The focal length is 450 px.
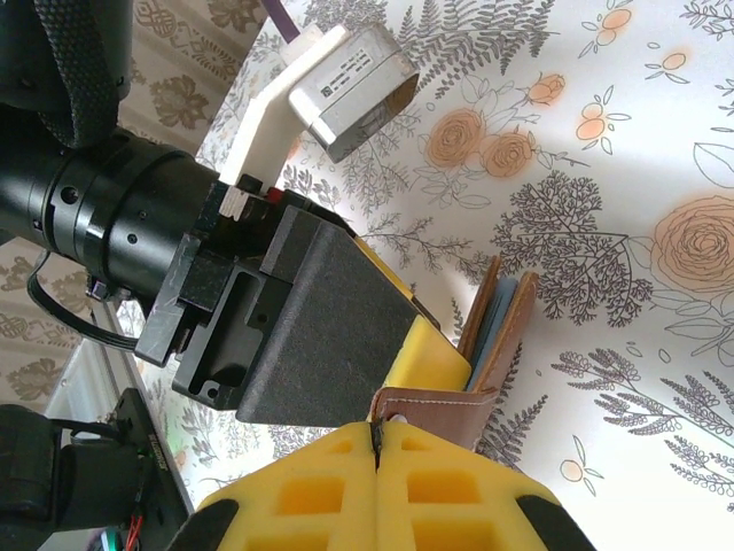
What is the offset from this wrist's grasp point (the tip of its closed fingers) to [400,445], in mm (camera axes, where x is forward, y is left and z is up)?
(-13, -4, 5)

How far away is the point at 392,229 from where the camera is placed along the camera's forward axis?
284 mm

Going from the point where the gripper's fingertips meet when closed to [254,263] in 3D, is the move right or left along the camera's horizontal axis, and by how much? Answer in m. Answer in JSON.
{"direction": "left", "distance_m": 0.035}

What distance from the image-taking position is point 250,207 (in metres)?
0.140

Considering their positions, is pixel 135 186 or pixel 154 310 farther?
pixel 135 186

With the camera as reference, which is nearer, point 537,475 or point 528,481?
point 528,481

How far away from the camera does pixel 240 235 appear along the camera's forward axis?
0.149 m

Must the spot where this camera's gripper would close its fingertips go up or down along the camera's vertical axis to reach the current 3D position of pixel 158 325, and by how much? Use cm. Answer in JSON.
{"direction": "up", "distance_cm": 2.1}

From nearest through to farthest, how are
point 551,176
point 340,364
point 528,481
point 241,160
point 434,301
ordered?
point 528,481
point 340,364
point 241,160
point 551,176
point 434,301

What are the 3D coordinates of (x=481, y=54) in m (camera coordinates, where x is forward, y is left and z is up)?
(0.277, -0.069, 0.137)

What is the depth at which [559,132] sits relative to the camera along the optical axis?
0.227m

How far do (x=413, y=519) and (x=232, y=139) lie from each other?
478 millimetres

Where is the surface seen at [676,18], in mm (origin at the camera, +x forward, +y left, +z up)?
(204, -141, 118)

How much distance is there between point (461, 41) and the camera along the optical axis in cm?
29.2

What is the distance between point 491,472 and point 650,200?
6.67 inches

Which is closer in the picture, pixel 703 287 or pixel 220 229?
pixel 220 229

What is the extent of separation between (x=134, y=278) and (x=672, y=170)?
0.218 metres

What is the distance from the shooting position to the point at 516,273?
0.722 feet

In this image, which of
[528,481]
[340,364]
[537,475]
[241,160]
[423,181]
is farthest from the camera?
[423,181]

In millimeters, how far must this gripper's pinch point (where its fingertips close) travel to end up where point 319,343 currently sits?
37

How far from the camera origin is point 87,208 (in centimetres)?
15.1

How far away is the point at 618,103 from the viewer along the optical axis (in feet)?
0.691

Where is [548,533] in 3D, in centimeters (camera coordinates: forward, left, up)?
(5.4, -2.2, -3.1)

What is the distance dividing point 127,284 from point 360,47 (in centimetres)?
11.6

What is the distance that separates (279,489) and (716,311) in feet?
0.566

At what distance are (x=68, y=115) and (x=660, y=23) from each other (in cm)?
25.3

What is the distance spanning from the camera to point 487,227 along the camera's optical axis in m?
0.238
